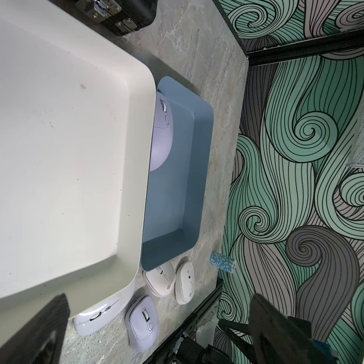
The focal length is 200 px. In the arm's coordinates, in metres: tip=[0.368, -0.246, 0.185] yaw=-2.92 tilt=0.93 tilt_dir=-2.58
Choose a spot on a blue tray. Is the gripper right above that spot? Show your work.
Blue tray: at (188, 189)
Spot straight below the gripper: (21, 218)
Error right in the image ≈ 0.315 m
Error up in the image ≈ -0.025 m (as if seen from straight overhead; perspective puts the point's pixel above the landing spot)
Image right, in the arm's axes = (cos(yaw), sin(yaw)) = (cos(-2.92), sin(-2.92)) = (-0.976, -0.220)
Image up, in the arm's axes = (-sin(yaw), cos(yaw)) = (0.220, -0.976)
Move = error right * image right + error up * image up = 0.315 * (-0.976, -0.220) + (-0.025) * (0.220, -0.976) = (-0.313, -0.045) m
New position = tip + move = (0.368, -0.246) + (-0.313, -0.045) = (0.055, -0.291) m
Distance to move = sqrt((-0.313)^2 + (-0.045)^2) = 0.316 m
Lined up (within 0.02 m)? 0.316 >= 0.02, so no
